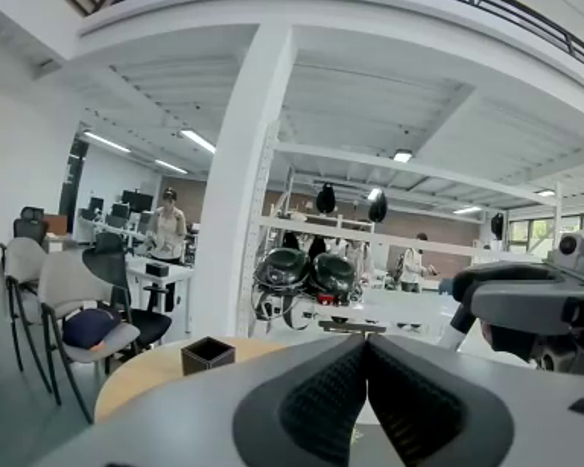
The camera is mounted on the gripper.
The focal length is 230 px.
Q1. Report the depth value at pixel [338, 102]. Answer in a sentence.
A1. That's 237 cm.

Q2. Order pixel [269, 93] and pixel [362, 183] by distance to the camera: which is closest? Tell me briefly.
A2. Going with pixel [269, 93].

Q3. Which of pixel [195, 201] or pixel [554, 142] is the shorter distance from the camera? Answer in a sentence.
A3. Pixel [554, 142] sits closer.

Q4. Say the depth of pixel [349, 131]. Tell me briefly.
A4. 300 cm from the camera.

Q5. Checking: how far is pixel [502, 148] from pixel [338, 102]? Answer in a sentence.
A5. That's roughly 230 cm.

